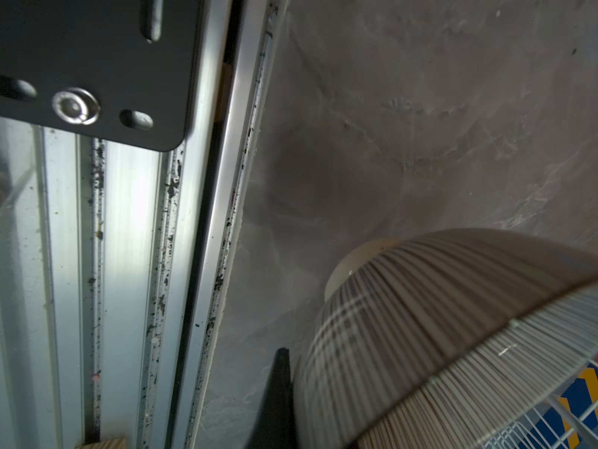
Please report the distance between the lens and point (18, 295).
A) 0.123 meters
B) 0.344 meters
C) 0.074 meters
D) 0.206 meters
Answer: A
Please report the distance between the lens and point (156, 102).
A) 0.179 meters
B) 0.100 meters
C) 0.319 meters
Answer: B
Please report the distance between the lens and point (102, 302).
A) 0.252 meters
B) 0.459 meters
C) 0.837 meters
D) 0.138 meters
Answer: D
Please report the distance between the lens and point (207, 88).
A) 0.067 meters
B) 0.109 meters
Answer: B
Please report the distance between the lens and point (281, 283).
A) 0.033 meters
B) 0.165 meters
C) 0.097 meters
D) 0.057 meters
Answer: B
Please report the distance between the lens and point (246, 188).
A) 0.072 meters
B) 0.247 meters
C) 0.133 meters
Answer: C
